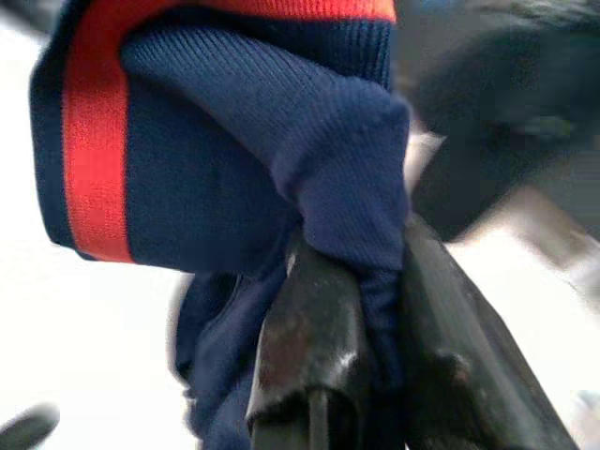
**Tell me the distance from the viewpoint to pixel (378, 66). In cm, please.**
Roughly 6.7 cm.

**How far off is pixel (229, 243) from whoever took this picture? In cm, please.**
Roughly 10.6 cm.

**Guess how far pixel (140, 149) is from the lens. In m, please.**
Roughly 0.095 m.

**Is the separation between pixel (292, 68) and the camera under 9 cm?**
Yes.

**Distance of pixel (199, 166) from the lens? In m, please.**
Roughly 0.096 m.

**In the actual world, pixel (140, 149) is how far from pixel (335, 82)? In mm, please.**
Roughly 56 mm.

